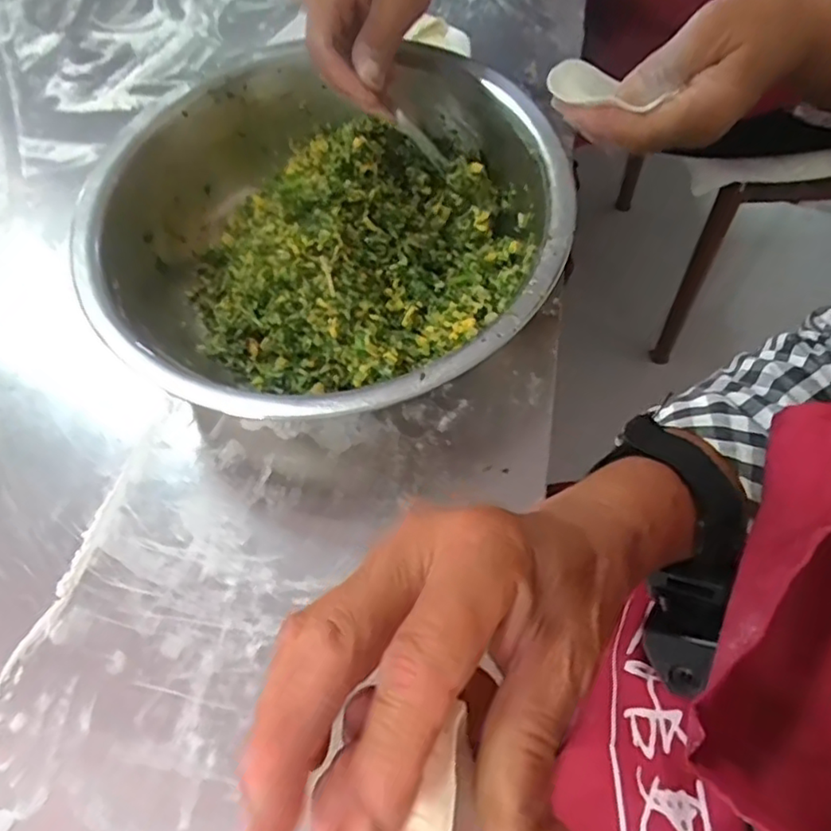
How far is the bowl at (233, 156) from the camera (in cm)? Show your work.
Edge pixels: (70, 232), (573, 229)
Real size: about 32.5 cm
Size in the image = sqrt((573 - 70)^2 + (232 - 229)^2) = 503 px
Focal length: about 630 px
Depth = focal length * real size / size in the image = 630 * 32.5 / 503 = 40.7 cm
